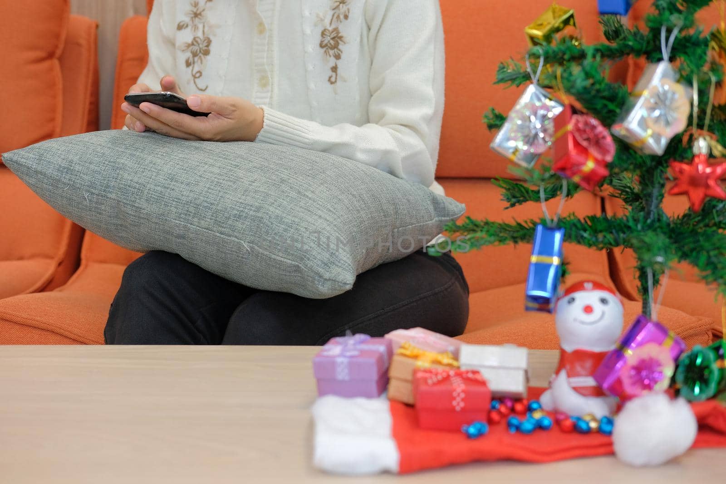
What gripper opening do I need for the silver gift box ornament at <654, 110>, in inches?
2.1

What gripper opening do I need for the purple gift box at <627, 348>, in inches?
2.1

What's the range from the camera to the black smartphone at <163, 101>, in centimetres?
128.8

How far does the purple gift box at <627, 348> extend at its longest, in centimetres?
7.4

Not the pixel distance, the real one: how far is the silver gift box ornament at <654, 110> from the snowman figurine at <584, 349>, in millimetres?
215

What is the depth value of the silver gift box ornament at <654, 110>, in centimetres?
81.8

